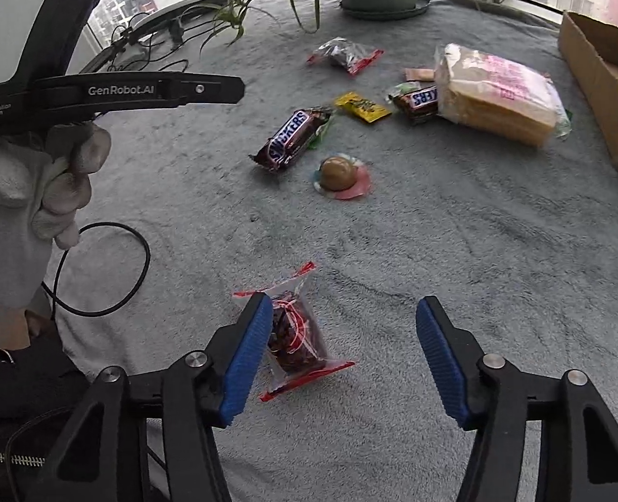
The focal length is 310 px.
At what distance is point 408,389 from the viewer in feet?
0.507

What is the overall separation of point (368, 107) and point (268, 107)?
0.111 m

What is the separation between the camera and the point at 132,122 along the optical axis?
38.3 centimetres

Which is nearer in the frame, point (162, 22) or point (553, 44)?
point (553, 44)

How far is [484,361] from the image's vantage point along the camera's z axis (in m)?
0.071

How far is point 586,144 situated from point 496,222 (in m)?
0.148

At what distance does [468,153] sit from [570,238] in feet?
0.349

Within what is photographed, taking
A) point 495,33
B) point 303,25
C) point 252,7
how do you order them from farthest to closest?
point 252,7, point 303,25, point 495,33

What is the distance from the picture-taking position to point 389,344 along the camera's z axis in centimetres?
16.9

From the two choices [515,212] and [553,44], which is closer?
[515,212]

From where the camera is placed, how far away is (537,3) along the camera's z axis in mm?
273

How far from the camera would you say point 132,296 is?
0.771 ft

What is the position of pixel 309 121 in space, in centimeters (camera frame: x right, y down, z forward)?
(-0.1, -10.9, 24.3)

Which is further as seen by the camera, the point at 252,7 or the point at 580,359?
the point at 252,7

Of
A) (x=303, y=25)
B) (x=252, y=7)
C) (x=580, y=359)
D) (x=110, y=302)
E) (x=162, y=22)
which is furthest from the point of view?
(x=252, y=7)

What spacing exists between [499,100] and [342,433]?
25.0 cm

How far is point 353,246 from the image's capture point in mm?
204

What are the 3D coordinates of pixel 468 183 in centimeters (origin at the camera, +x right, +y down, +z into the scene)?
(11.7, -4.9, 20.0)

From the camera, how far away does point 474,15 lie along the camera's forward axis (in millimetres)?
316

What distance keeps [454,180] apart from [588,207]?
11.8 cm

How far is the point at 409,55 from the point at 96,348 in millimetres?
453

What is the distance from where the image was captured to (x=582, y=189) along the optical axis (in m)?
0.168

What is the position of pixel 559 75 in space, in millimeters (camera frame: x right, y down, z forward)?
(296, -205, 224)
